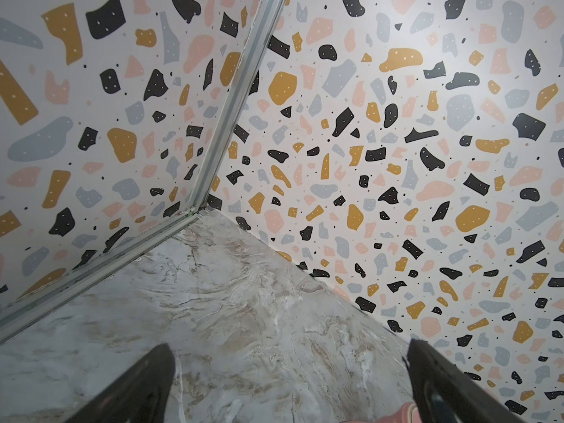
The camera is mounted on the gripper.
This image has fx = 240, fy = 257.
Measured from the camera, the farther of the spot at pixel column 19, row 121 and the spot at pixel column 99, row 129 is the spot at pixel column 99, row 129.
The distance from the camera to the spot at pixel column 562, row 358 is 54.8 centimeters.
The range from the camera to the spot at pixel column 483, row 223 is 51.3 centimeters.
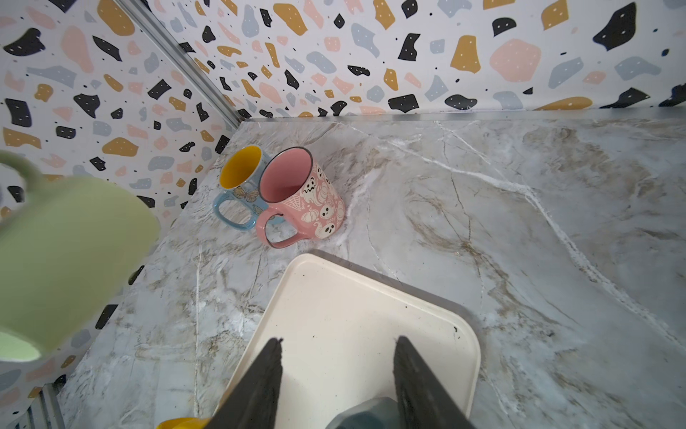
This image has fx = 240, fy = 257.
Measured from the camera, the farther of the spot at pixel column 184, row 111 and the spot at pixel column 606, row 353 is the spot at pixel column 184, row 111.
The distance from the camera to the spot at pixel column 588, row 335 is 22.0 centimeters.
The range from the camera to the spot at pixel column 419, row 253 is 31.9 centimeters.
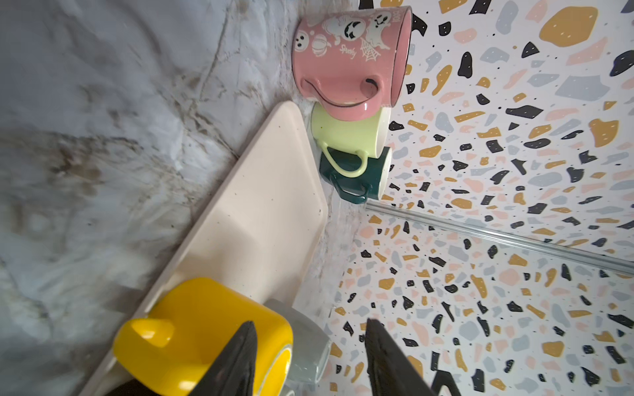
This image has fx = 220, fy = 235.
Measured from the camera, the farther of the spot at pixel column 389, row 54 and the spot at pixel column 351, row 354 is the spot at pixel column 351, row 354.
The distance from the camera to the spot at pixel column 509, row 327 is 72.8 centimeters.
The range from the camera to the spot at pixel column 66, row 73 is 10.7 centimeters.
